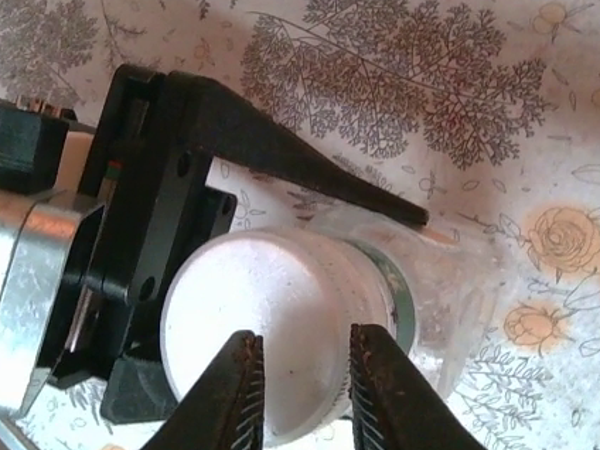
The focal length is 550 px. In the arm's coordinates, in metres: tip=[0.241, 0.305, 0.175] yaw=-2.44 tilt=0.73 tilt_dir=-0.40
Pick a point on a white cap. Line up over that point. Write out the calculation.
White cap: pixel (218, 314)
Going straight down, the gripper lands at: (309, 355)
Offset right in the picture: about -0.018 m
Offset up in the picture: about 0.007 m
Picture right, in the arm's axes = (cos(yaw), sin(yaw)) = (cos(-2.44), sin(-2.44)) = (-0.764, -0.645)
Picture up, in the arm's axes = (-sin(yaw), cos(yaw)) = (0.645, -0.764)
Move = offset right * picture right + offset up * picture up = -0.018 * (-0.764, -0.645) + 0.007 * (0.645, -0.764) = (0.018, 0.006) m
New position = tip + move = (0.241, 0.305) + (0.018, 0.006) = (0.259, 0.311) m
Length of the move = sqrt(0.018^2 + 0.006^2) = 0.019 m
Lined up before the move (within 0.02 m)? 0.019 < 0.02, so yes
